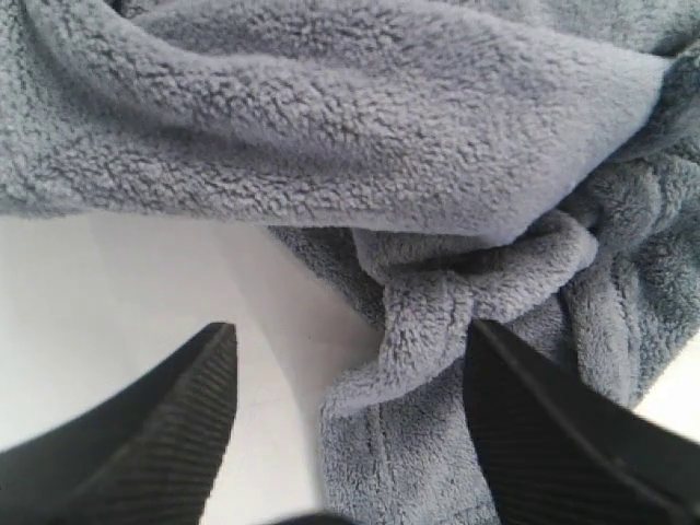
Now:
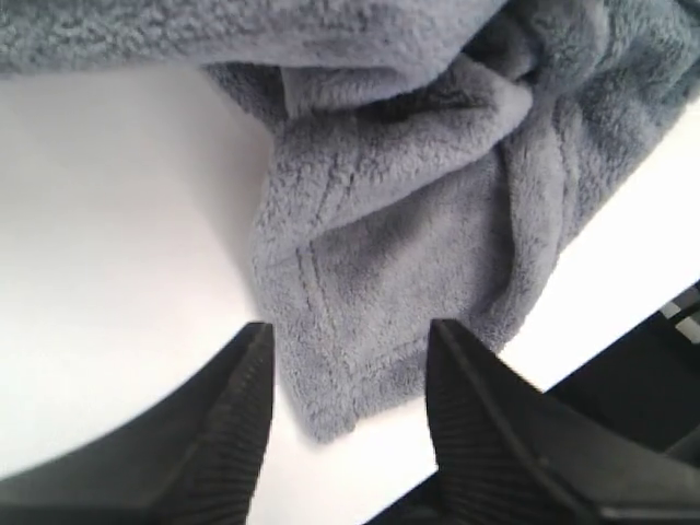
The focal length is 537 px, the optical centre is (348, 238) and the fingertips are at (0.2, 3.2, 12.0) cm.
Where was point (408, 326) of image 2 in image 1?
[470, 488]
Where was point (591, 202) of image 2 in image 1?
[651, 363]
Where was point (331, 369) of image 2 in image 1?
out of view
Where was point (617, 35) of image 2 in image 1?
[669, 199]
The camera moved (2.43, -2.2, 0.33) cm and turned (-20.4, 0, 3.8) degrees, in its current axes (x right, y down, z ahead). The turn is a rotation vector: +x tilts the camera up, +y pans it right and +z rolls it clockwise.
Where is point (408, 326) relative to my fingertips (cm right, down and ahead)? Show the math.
In image 1: (470, 488)
Lens distortion: small
Without the rotation = (470, 488) rotated by (20.4, 0, -3.8) degrees = (468, 273)
Shift in x = 468 − 408 = 60 px
Pixels from centre = 468 − 348 = 120 px
Depth = (focal length × move right − pixels from centre × move ahead) ÷ shift = (537 × 2.43 − 120 × 0.33) ÷ 60 = (1304.91 − 39.6) ÷ 60 = 1265.31 ÷ 60 = 21.1 cm
Right of the camera = (x − centre x) × depth ÷ focal length = (408 − 348) × 21.1 ÷ 537 = 2.4 cm
Down from the camera = (y − centre y) × depth ÷ focal length = (326 − 238) × 21.1 ÷ 537 = 3.5 cm
From the fingertips = (right, down, depth) − fingertips = (2.4, 3.5, 21.1) − (0.2, 3.2, 12.0) = (2.2, 0.3, 9.1) cm
Between the fingers? no
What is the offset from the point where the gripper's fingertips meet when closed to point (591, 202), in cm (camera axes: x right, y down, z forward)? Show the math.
In image 1: (651, 363)
Lens distortion: small
Without the rotation = (651, 363) rotated by (20.4, 0, -3.8) degrees = (649, 149)
Shift in x = 649 − 591 = 58 px
Pixels from centre = 649 − 348 = 301 px
Depth = (focal length × move right − pixels from centre × move ahead) ÷ shift = (537 × 2.43 − 301 × 0.33) ÷ 58 = (1304.91 − 99.33) ÷ 58 = 1205.58 ÷ 58 = 20.8 cm
Right of the camera = (x − centre x) × depth ÷ focal length = (591 − 348) × 20.8 ÷ 537 = 9.4 cm
Down from the camera = (y − centre y) × depth ÷ focal length = (202 − 238) × 20.8 ÷ 537 = -1.4 cm
From the fingertips = (right, down, depth) − fingertips = (9.4, -1.4, 20.8) − (0.2, 3.2, 12.0) = (9.2, -4.6, 8.8) cm
Between the fingers? no
